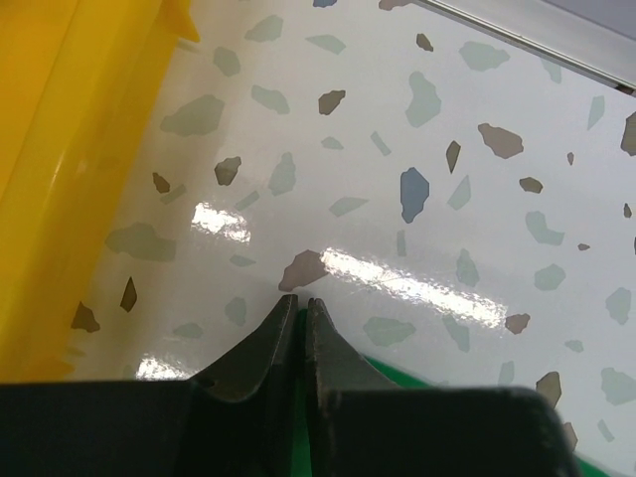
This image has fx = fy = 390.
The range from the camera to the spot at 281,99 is 0.15 m.
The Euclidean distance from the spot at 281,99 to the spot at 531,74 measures 0.10 m.
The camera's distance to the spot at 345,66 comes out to 0.15 m.
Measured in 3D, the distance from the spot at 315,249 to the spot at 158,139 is 0.07 m.
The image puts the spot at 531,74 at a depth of 0.16 m.
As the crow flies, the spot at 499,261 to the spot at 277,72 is 0.12 m.
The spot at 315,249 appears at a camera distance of 0.15 m.
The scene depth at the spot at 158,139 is 0.15 m.
